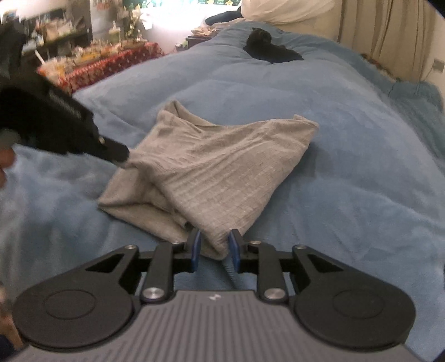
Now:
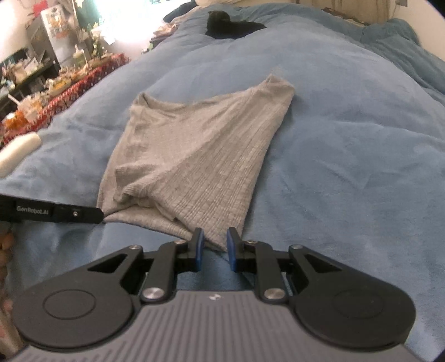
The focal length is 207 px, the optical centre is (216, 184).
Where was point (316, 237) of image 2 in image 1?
hidden
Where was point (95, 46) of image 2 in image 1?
[131, 27]
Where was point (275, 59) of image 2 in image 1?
[306, 100]
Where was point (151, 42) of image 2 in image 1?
[187, 39]
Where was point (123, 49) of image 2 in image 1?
[157, 37]
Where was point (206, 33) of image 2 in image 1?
[244, 48]
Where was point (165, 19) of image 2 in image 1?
[206, 21]
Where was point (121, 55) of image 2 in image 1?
[155, 44]
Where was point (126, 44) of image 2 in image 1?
[161, 33]
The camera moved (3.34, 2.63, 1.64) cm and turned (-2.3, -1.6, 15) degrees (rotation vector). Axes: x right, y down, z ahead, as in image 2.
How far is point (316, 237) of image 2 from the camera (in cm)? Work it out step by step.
Match in image 1: hidden, so can't triangulate
Depth ≈ 17.6 cm
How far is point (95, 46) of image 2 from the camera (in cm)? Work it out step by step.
Match in image 1: (131, 27)
Lens distortion: too large to triangulate
Depth ≈ 216.2 cm
